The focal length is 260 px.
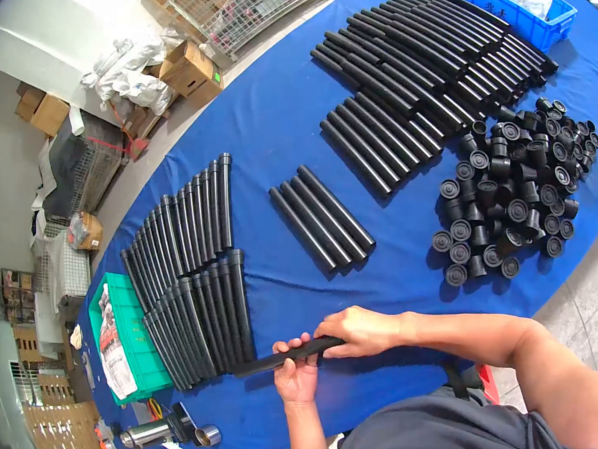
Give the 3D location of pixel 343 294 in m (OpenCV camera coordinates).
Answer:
(0.079, 0.126, 0.446)

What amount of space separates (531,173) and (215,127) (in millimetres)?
784

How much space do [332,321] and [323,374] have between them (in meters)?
0.14

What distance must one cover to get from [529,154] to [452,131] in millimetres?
154

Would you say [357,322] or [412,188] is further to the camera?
[412,188]

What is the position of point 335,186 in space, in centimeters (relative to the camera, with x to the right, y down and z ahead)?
(7.0, -7.2, 48.6)

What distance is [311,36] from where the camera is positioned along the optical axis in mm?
616

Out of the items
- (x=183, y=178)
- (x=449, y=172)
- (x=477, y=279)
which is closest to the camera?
(x=477, y=279)

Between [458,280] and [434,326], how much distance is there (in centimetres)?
8.3

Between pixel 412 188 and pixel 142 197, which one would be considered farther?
pixel 142 197

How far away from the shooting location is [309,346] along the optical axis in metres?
0.41

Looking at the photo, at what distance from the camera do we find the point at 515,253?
0.29 m

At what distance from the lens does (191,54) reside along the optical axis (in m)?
1.48

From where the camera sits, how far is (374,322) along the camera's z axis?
0.35 metres

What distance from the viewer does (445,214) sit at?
380mm

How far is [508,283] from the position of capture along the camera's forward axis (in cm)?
30.3

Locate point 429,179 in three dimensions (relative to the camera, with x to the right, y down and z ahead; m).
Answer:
(0.232, -0.082, 0.412)

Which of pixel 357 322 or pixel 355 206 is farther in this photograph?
pixel 355 206

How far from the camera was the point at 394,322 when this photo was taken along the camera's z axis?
344 millimetres

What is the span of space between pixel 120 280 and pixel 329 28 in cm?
100.3

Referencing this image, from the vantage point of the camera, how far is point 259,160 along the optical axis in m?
0.60

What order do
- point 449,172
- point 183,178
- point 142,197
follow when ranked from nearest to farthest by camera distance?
point 449,172 → point 183,178 → point 142,197

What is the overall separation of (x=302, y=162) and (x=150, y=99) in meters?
2.01
